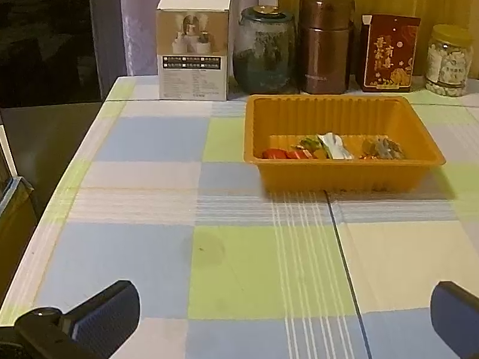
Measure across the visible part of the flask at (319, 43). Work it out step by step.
Real size ≈ 10.6 cm
Edge pixels: (299, 42), (352, 45)
Size in the image = √((352 − 299)² + (45 − 42)²) = 53 px
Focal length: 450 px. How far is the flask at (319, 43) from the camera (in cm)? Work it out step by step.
Depth = focal length × real size / size in the image = 450 × 10.6 / 53 = 90.0 cm
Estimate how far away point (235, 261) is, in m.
0.505
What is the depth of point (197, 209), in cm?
57.9
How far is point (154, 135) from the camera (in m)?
0.731
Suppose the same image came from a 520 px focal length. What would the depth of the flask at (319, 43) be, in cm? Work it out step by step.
Depth = focal length × real size / size in the image = 520 × 10.6 / 53 = 104.0 cm
